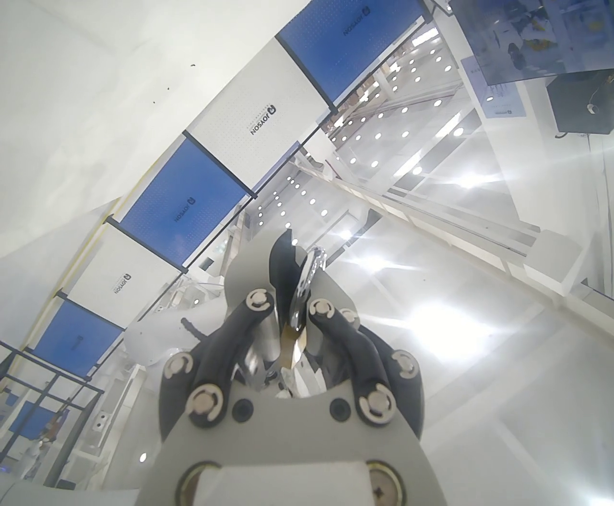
A string stretched from the surface at (195,153) to the surface at (107,293) would measure 2.50 m.
Of the surface at (453,28) and the surface at (78,278), the one in front from the camera's view is the surface at (453,28).
The camera is separated from the surface at (107,293) by 3.31 m.
Taking depth into account, the surface at (453,28) and the surface at (488,91) are 0.87 m apart.
Relative to the camera, the surface at (488,91) sits at a depth of 2.64 m.
